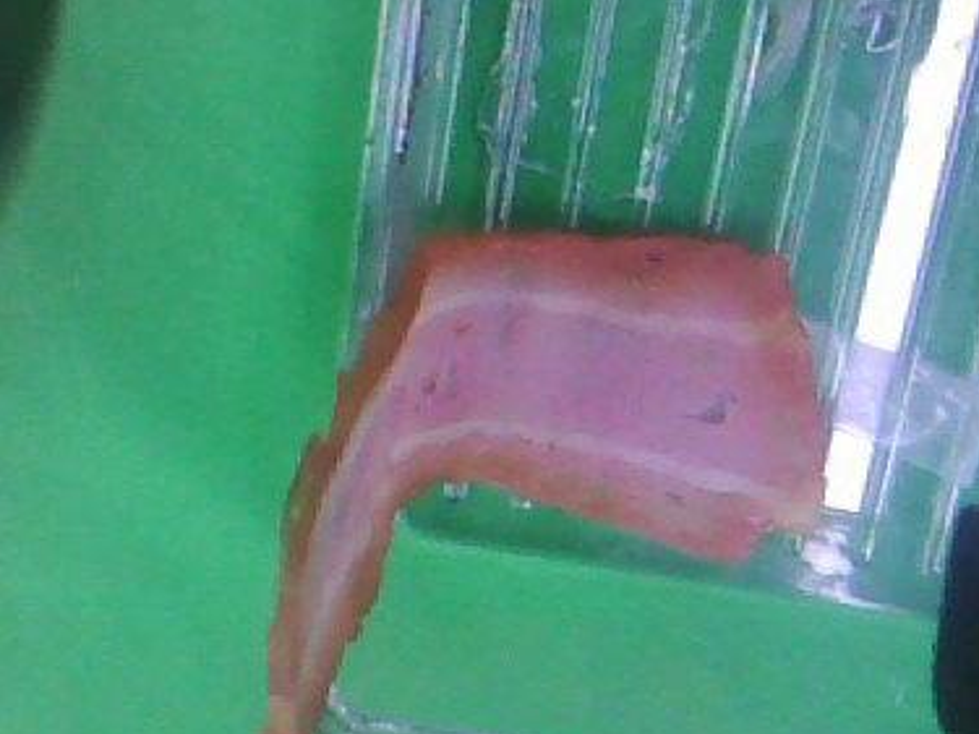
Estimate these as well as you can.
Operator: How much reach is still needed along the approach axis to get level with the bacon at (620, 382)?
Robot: The bacon at (620, 382): 80 millimetres.
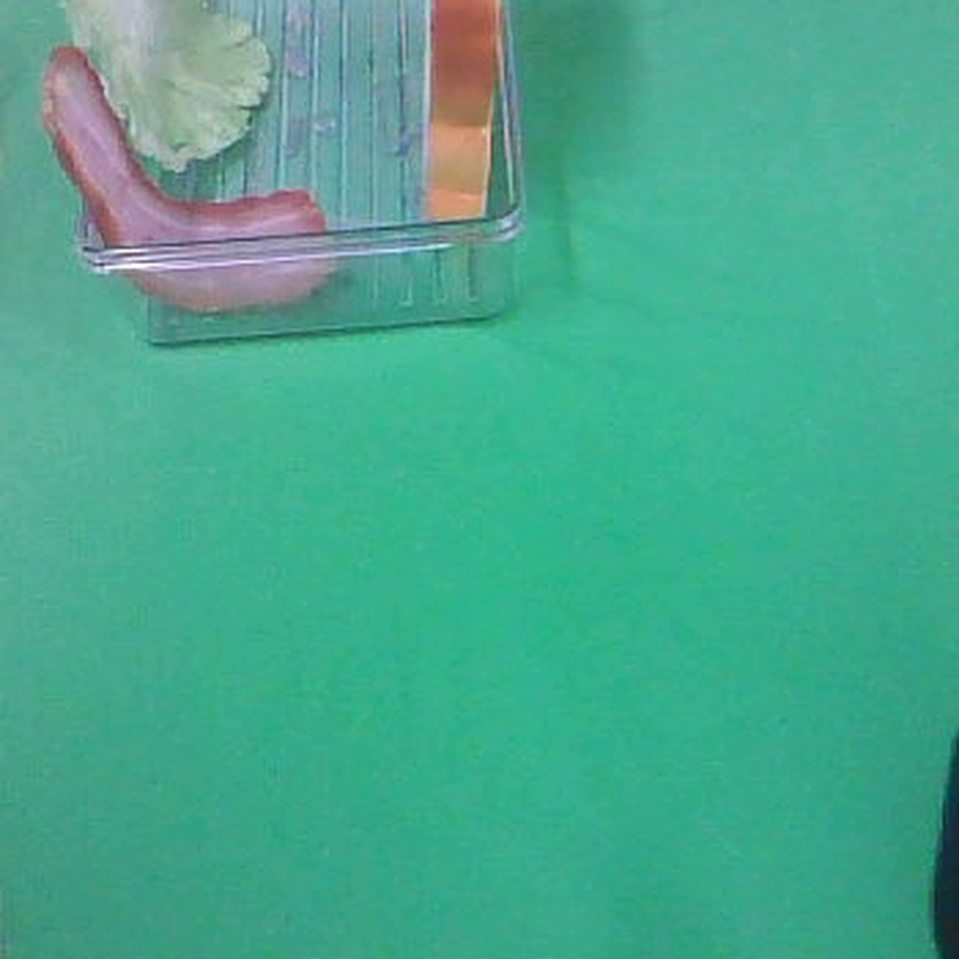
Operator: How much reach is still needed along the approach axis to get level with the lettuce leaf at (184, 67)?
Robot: The lettuce leaf at (184, 67): 408 millimetres.
